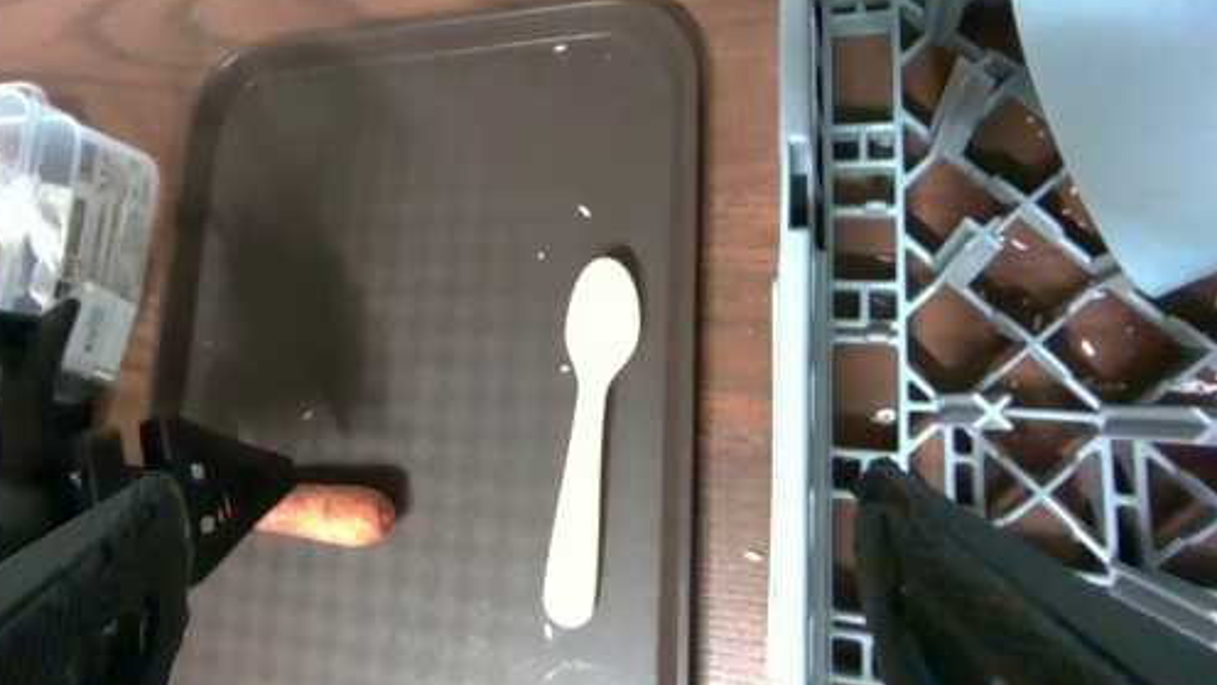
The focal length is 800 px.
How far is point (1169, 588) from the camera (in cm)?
25.8
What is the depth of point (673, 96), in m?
0.378
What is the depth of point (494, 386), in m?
0.383
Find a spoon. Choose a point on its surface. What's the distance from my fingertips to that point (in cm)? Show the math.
Where the fingertips would meet: pixel (503, 541), depth ≈ 9.5 cm
Spoon: pixel (602, 310), depth ≈ 36.3 cm
Ahead = object depth - fingertip depth = 36.3 - 9.5 = 26.8 cm
Right of the fingertips ≈ 4.4 cm
Down from the fingertips ≈ -0.7 cm
Straight-line distance = √(ahead² + right² + down²) = √(26.8² + 4.4² + (-0.7)²) = 27.2 cm
